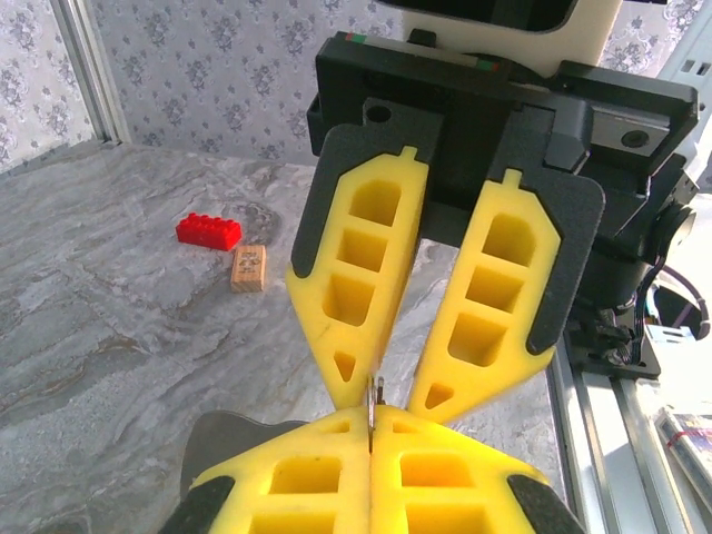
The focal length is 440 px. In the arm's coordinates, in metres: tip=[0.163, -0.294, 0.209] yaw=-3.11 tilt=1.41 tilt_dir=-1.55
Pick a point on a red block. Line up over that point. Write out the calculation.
Red block: pixel (214, 233)
Where the gripper would land: below the picture
Gap right in the picture ~ -0.162 m
Gap up in the picture ~ 0.353 m
Picture right, in the arm's axes = (cos(yaw), sin(yaw)) = (cos(-3.11), sin(-3.11)) = (-1.000, -0.032)
Picture up, in the arm's axes = (-sin(yaw), cos(yaw)) = (0.032, -1.000)
Move = gap right * picture right + gap up * picture up = -0.162 * (-1.000, -0.032) + 0.353 * (0.032, -1.000) = (0.173, -0.348) m
Target = tip + move = (0.163, -0.294) + (0.173, -0.348) = (0.336, -0.642) m
Distance to move = sqrt(0.173**2 + (-0.348)**2) = 0.389 m
Lined up to begin with (within 0.02 m)? 0.389 >= 0.02, so no
